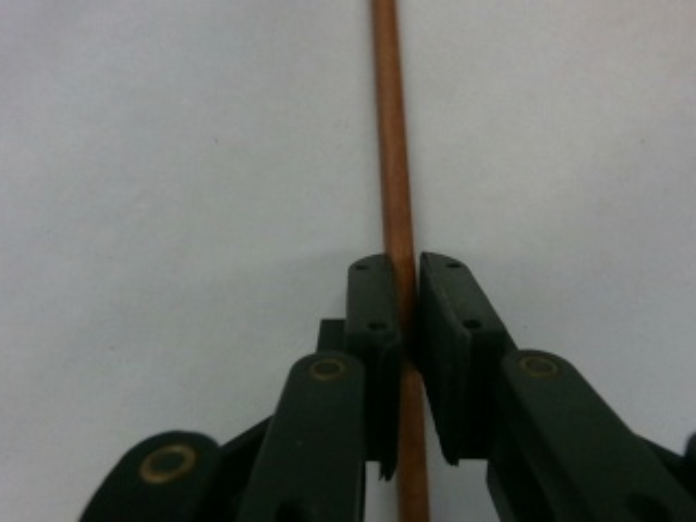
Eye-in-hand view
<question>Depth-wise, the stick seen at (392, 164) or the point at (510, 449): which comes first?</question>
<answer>The point at (510, 449).</answer>
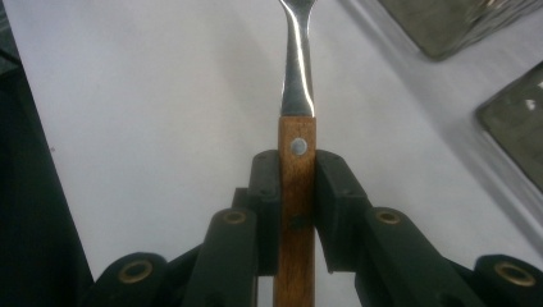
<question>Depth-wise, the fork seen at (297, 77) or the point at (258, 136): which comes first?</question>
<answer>The fork seen at (297, 77).</answer>
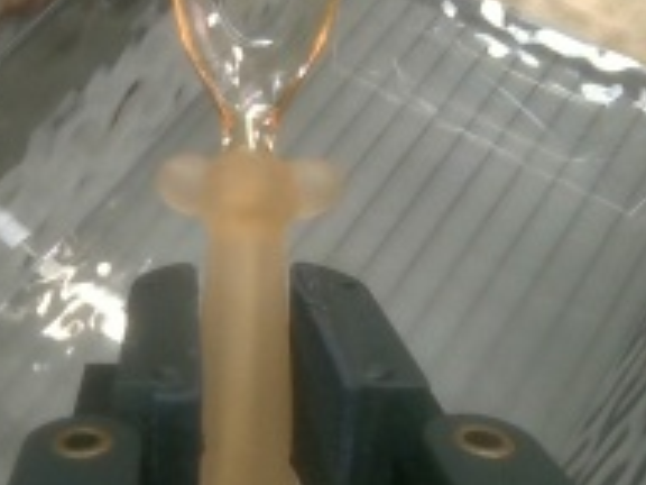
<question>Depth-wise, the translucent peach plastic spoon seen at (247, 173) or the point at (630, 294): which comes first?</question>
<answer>The translucent peach plastic spoon seen at (247, 173).</answer>
